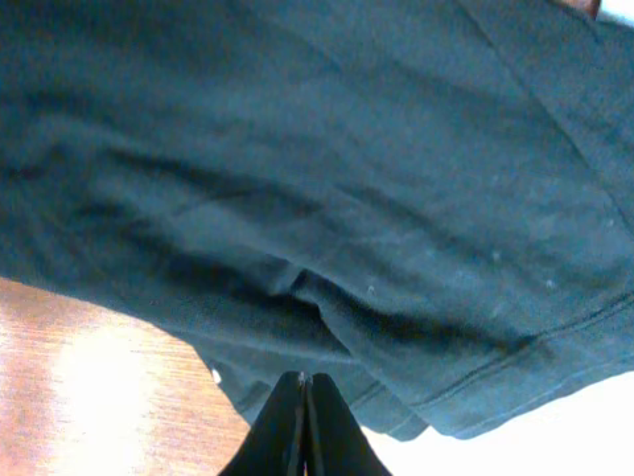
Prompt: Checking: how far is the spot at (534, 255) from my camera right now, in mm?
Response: 180 millimeters.

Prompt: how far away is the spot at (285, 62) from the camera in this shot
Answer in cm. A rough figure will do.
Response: 17 centimeters.

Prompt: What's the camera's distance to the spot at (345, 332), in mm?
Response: 193 millimeters.

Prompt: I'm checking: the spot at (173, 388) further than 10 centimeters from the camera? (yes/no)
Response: Yes.

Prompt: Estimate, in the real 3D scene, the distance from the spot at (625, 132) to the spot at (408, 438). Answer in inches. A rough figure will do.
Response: 6 inches.

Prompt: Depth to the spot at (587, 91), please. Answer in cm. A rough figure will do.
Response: 16 centimeters.

